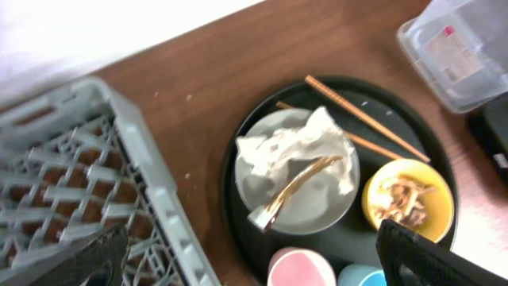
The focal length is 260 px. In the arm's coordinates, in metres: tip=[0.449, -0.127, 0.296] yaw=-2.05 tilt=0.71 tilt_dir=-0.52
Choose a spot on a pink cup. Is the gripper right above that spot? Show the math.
Pink cup: at (298, 267)
Where the gripper would land: (246, 215)
Gap right in the image ~ 0.062 m
Gap up in the image ~ -0.057 m
Image right, in the arm's axes = (cos(yaw), sin(yaw)) = (cos(-2.05), sin(-2.05)) = (-0.461, -0.887)
Image up, in the arm's axes = (-sin(yaw), cos(yaw)) = (0.887, -0.461)
Move = gap right * image right + gap up * image up = 0.062 * (-0.461, -0.887) + (-0.057) * (0.887, -0.461) = (-0.079, -0.029) m
Goal = tip + move = (0.449, -0.127) + (-0.079, -0.029) = (0.370, -0.156) m
Distance to move = sqrt((-0.079)**2 + (-0.029)**2) = 0.084 m
Lined up (within 0.02 m)? 0.084 >= 0.02, so no
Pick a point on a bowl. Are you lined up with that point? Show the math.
Bowl: at (413, 169)
Where the gripper would land: (246, 215)
Gap right in the image ~ 0.247 m
Gap up in the image ~ 0.067 m
Image right, in the arm's axes = (cos(yaw), sin(yaw)) = (cos(-2.05), sin(-2.05)) = (-0.461, -0.887)
Image up, in the arm's axes = (-sin(yaw), cos(yaw)) = (0.887, -0.461)
Move = gap right * image right + gap up * image up = 0.247 * (-0.461, -0.887) + 0.067 * (0.887, -0.461) = (-0.054, -0.250) m
Goal = tip + move = (0.449, -0.127) + (-0.054, -0.250) = (0.395, -0.377) m
Distance to move = sqrt((-0.054)**2 + (-0.250)**2) = 0.256 m
Lined up (within 0.02 m)? 0.256 >= 0.02, so no
